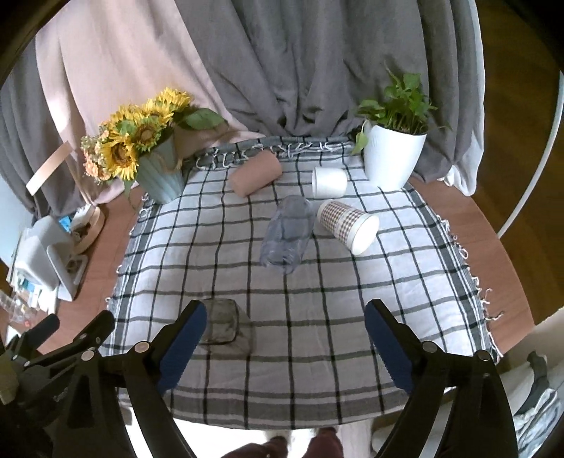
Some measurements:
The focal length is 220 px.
1. What is the distance between the camera and the houndstooth paper cup near (347, 225)?
1. 20.7 centimetres
2. 51.9 centimetres
3. 32.7 centimetres
3.
2. What is the depth value of the white cup near (329, 182)?
1. 69.5 centimetres
2. 40.7 centimetres
2.
3. Figure out whether the spot at (153, 149) or the sunflower pot near (162, 175) is nearer the camera.
1. the sunflower pot near (162, 175)
2. the spot at (153, 149)
2.
